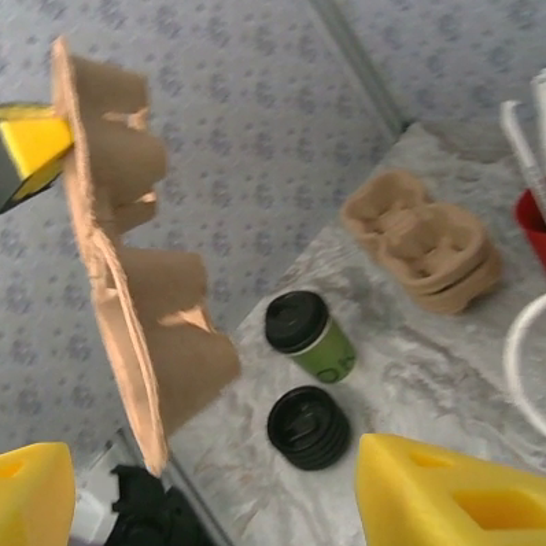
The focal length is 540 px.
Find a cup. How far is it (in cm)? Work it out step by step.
Location: (302, 329)
Endpoints: (274, 299), (347, 373)
Apparent size = sqrt((347 - 274)^2 + (373 - 299)^2) = 104 px
Real size ≈ 13.0 cm
Depth = focal length * real size / apparent size = 540 * 13.0 / 104 = 67.5 cm
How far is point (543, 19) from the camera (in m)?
0.667
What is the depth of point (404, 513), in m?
0.072
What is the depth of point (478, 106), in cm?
86.3
